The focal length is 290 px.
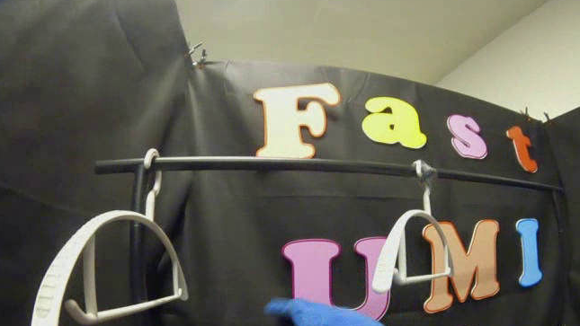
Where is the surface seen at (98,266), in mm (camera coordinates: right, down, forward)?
(-277, 144, 317)

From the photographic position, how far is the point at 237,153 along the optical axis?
2.661 ft

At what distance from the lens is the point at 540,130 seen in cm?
116.4

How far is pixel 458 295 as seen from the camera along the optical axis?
0.666 m

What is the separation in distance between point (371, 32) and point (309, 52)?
488mm

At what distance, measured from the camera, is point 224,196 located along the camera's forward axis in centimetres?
73.6

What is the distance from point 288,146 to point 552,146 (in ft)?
4.855

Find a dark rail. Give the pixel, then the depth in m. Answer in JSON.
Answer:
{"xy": [323, 166], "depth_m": 0.338}

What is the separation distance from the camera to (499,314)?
0.648m

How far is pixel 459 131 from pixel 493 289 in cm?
67.7

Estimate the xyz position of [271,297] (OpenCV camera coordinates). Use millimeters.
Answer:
(-51, 366, 622)

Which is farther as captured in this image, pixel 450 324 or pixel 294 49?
pixel 294 49

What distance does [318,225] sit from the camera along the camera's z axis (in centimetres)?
72.7

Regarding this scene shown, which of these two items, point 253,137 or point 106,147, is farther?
point 253,137

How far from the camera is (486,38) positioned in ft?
5.508

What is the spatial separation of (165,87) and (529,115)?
1911 millimetres

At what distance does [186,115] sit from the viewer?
0.831m
